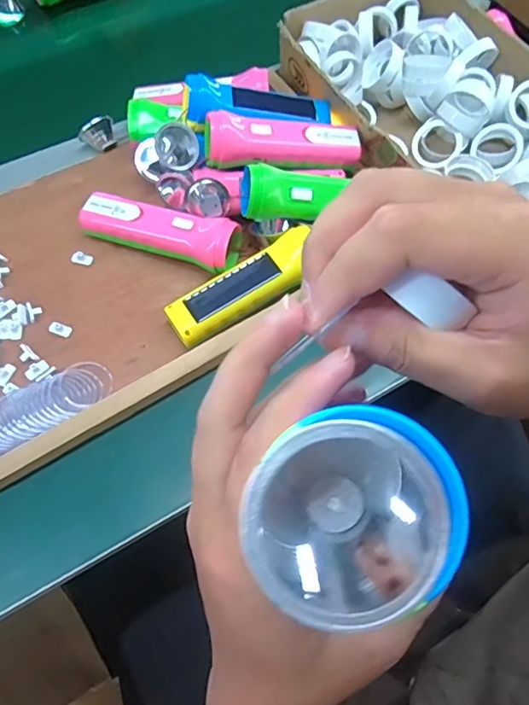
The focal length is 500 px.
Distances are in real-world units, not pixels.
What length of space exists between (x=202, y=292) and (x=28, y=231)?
8.10 inches

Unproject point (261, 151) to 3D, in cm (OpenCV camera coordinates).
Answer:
(-0.3, -19.4, 48.4)

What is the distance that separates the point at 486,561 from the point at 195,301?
34.5 cm

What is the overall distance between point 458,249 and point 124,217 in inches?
15.77

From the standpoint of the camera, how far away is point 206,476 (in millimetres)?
170

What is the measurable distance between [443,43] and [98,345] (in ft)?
1.720

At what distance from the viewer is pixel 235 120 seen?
0.480 meters

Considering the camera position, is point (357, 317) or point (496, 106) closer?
point (357, 317)

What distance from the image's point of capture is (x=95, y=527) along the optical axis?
41.2cm

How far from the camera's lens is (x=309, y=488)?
13.4 cm

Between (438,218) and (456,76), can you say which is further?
(456,76)

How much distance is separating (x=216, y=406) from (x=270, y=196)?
344 millimetres

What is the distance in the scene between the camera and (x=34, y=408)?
42.5 cm

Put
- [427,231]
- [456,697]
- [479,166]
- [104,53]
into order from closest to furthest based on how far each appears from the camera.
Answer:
[427,231] → [456,697] → [479,166] → [104,53]

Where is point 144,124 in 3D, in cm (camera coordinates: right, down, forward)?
(-12.7, -24.2, 53.0)

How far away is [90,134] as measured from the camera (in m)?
0.560

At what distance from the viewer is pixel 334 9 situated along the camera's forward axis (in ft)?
1.912

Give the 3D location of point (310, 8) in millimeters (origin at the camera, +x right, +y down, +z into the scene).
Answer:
(52, -395, 575)

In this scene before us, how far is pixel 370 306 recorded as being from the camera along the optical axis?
6.55 inches

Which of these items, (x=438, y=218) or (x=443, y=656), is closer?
(x=438, y=218)

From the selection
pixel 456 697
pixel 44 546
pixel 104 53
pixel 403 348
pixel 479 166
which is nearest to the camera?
pixel 403 348

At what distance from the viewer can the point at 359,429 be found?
11.1cm

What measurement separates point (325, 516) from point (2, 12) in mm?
854
